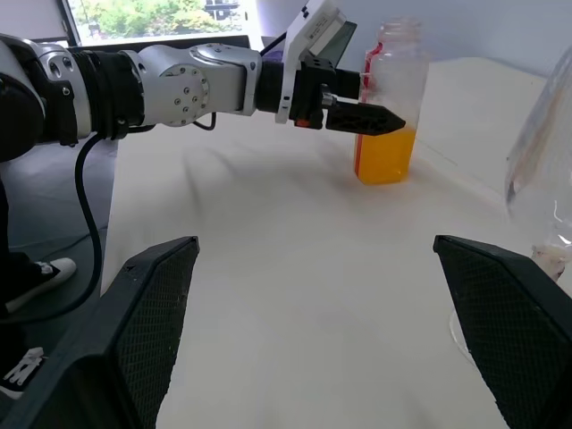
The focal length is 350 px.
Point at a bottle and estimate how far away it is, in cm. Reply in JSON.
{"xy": [394, 78], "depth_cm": 31.5}
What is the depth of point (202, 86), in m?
0.308
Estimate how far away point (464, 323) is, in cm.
9.0
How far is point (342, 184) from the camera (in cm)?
38.1
